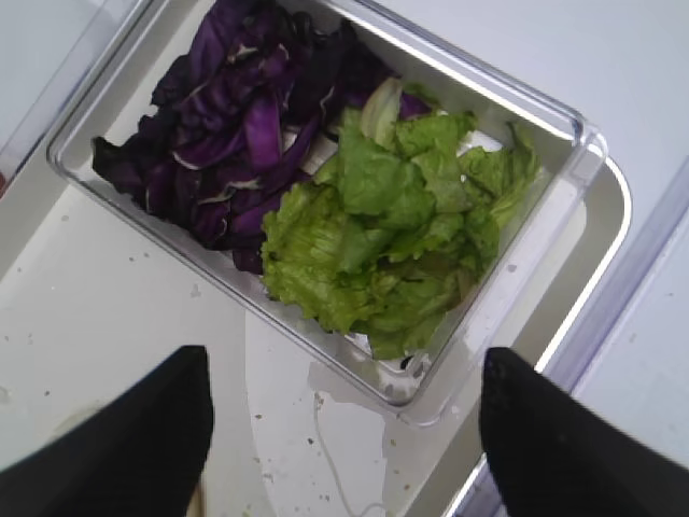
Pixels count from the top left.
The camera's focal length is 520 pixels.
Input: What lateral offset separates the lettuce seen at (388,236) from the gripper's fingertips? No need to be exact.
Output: right by 2 cm
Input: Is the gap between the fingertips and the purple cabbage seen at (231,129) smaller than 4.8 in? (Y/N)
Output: N
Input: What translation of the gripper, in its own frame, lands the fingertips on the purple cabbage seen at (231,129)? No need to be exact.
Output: left by 6 cm; up by 3 cm; forward by 16 cm
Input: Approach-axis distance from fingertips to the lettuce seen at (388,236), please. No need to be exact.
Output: around 11 cm
